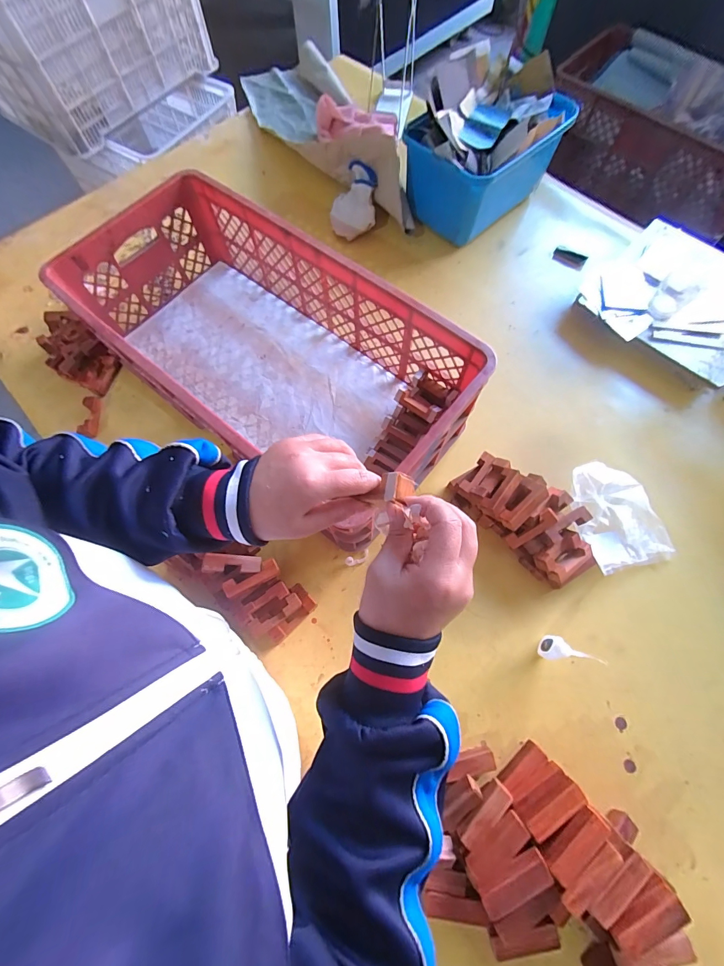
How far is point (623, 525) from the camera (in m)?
0.568
